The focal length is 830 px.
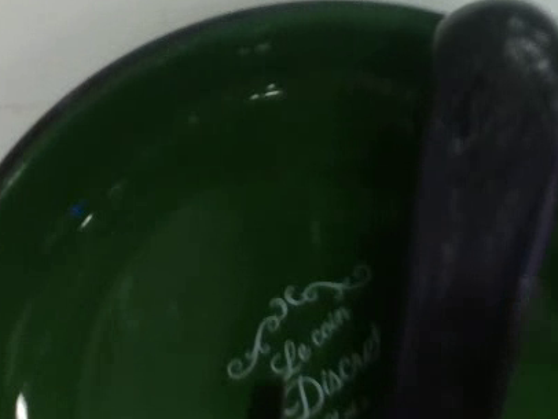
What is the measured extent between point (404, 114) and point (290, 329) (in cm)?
7.7

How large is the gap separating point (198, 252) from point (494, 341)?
0.325ft

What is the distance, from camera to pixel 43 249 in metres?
0.251

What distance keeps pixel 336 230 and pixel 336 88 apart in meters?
0.044

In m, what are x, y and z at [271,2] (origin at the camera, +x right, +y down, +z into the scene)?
(-0.002, -0.072, 0.294)

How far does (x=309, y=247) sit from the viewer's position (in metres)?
0.263

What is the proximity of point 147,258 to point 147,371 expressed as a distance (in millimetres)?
35

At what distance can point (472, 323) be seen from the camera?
0.215 meters

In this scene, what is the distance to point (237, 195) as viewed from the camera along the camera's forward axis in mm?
269

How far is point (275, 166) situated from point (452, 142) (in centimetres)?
7.0

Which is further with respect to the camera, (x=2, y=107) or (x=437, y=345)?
(x=2, y=107)

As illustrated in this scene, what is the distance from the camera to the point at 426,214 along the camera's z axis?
219 mm

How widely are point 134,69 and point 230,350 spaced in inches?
3.51

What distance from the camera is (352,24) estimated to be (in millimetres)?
250

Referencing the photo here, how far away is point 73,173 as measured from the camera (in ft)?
0.823

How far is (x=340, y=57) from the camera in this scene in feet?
0.844

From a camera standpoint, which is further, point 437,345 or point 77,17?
point 77,17

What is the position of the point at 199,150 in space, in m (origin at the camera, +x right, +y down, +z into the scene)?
(-0.025, -0.019, 0.265)

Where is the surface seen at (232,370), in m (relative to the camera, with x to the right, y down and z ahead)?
(-0.014, 0.050, 0.256)

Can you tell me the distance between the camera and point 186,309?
261mm

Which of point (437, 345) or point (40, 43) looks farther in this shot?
point (40, 43)
